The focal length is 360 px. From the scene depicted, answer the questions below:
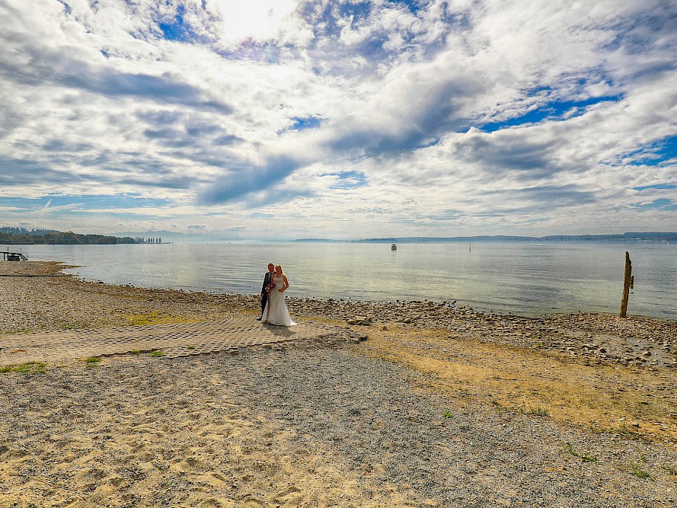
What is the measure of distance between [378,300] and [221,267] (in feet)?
145

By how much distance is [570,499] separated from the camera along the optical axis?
506 centimetres

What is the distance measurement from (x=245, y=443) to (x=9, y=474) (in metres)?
3.12

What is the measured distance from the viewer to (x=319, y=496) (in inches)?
191

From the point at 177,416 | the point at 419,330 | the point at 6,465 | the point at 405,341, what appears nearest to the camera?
the point at 6,465

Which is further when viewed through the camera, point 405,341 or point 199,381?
point 405,341

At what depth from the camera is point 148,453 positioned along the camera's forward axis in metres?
5.51

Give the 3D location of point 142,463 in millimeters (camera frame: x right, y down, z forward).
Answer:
(-2869, 3061, 5248)

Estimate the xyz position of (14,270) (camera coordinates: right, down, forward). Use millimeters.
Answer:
(-42406, 2258, 46841)

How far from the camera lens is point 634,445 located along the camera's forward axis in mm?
6848

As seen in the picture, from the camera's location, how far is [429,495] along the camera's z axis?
498 cm

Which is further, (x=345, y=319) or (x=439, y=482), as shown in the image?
(x=345, y=319)

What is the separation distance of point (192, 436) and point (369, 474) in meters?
3.01

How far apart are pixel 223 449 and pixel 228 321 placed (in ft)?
37.0

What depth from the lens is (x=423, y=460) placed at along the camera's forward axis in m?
5.84

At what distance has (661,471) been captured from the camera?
5.98 meters

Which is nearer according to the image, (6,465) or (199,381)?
(6,465)

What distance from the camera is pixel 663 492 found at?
17.7ft

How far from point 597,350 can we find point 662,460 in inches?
446

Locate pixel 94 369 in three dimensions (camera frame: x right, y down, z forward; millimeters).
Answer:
(-6146, 2929, 9047)

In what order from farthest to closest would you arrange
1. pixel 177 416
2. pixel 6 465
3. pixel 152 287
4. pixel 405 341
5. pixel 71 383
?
pixel 152 287
pixel 405 341
pixel 71 383
pixel 177 416
pixel 6 465

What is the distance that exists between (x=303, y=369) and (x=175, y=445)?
4.77 meters

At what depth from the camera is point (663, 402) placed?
31.8ft
